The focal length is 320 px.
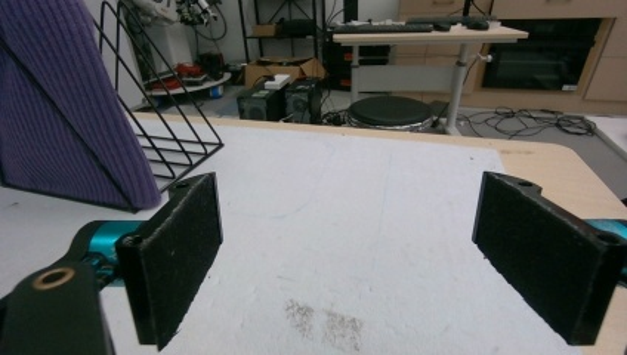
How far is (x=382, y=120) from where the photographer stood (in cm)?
113.4

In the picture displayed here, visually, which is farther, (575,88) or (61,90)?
(575,88)

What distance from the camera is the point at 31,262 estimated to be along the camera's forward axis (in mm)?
260

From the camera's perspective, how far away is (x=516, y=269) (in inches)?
3.35

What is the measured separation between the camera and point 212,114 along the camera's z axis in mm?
2573

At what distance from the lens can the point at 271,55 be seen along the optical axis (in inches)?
132.03

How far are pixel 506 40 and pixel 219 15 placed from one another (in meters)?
2.75

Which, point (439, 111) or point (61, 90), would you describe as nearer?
point (61, 90)

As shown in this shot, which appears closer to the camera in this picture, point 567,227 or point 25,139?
point 567,227

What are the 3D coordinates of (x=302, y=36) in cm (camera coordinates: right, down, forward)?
(-10.4, -131.5, 299.9)

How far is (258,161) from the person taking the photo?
39.8cm

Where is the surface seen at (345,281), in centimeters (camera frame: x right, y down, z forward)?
(2.3, 7.5, 23.0)

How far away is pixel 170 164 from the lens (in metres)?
0.40

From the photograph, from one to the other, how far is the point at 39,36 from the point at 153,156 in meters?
0.20

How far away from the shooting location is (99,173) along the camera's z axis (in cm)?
30.5

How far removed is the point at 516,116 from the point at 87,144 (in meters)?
2.65

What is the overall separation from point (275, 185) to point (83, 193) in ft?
0.65
